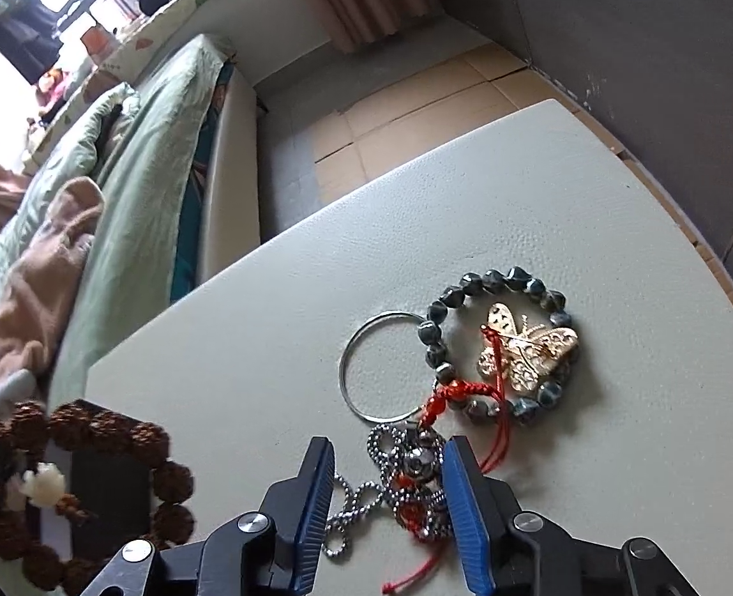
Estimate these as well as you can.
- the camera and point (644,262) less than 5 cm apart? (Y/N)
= N.
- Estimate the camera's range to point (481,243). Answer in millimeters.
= 175
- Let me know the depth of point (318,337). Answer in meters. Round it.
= 0.19
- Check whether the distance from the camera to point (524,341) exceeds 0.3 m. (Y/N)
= N.
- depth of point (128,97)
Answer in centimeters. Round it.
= 82
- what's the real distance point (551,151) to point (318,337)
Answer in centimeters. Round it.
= 15
